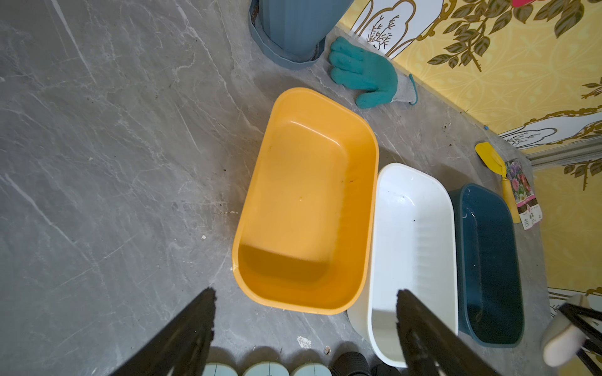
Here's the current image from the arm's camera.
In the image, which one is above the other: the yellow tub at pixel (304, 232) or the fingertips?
the yellow tub at pixel (304, 232)
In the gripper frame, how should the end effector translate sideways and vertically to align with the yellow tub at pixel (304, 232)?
0.2 cm right; 10.8 cm down
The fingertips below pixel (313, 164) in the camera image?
yep
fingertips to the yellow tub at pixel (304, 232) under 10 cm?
nope
